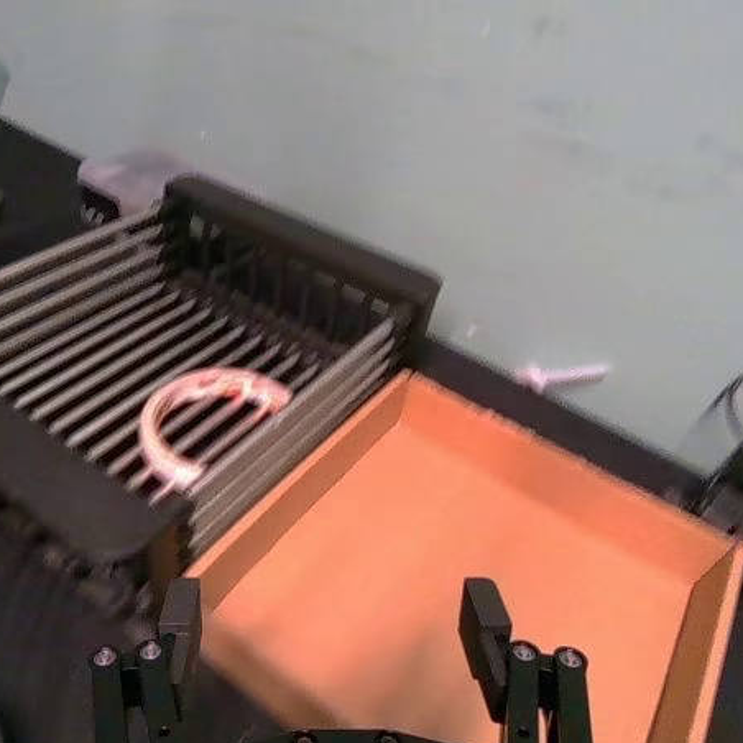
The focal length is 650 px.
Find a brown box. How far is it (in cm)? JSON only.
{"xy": [332, 587], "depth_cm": 32.4}
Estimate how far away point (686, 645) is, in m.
0.303
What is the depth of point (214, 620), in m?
0.265
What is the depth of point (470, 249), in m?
0.459
